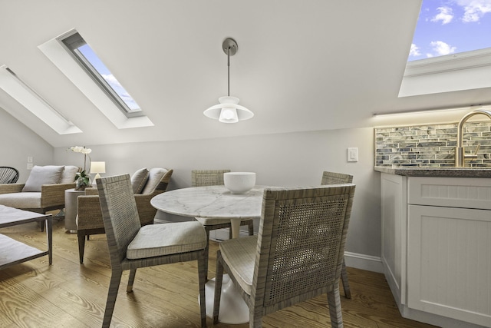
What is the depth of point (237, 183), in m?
1.539
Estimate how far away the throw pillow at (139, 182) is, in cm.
266.3
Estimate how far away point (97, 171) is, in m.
3.361
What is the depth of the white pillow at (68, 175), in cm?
358.4
